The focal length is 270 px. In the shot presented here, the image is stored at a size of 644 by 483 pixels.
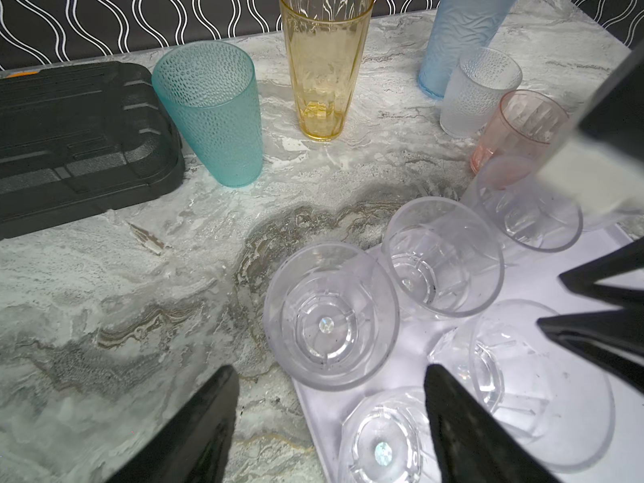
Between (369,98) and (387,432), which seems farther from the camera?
(369,98)

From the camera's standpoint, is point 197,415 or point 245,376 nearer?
point 197,415

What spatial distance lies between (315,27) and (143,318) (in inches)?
10.94

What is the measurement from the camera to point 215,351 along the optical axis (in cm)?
24.3

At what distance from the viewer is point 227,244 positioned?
0.924ft

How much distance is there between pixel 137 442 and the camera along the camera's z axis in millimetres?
218

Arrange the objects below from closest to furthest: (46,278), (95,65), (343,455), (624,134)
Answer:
(624,134)
(343,455)
(46,278)
(95,65)

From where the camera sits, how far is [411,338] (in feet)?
0.816

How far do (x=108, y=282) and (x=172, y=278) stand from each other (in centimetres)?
5.7

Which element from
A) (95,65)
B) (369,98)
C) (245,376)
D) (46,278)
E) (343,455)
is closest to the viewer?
(343,455)

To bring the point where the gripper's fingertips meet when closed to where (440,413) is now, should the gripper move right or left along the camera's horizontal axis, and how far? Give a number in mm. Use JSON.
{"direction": "right", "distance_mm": 35}

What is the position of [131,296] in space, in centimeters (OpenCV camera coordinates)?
(-17.4, 4.7, 25.9)

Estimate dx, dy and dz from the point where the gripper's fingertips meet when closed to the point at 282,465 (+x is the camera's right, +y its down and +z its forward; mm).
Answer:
(-33, 112, 116)

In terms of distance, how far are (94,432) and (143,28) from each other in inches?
19.26

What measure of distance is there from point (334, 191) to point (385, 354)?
19.3cm

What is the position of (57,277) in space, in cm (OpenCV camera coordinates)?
(-24.4, 3.1, 26.3)

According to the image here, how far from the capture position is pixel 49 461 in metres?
0.212

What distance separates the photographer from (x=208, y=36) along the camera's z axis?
17.46 inches

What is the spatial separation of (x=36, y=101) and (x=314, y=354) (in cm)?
34.0

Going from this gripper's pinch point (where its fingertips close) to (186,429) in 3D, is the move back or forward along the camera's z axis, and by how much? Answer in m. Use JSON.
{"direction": "back", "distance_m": 0.028}

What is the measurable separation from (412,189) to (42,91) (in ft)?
1.278

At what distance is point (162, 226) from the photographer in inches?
11.31

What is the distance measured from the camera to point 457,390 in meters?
0.083

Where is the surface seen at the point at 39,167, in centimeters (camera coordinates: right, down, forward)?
(-23.3, -5.8, 23.1)

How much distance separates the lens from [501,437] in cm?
6.6

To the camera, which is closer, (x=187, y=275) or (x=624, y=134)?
(x=624, y=134)

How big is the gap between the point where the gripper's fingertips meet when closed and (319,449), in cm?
14.9
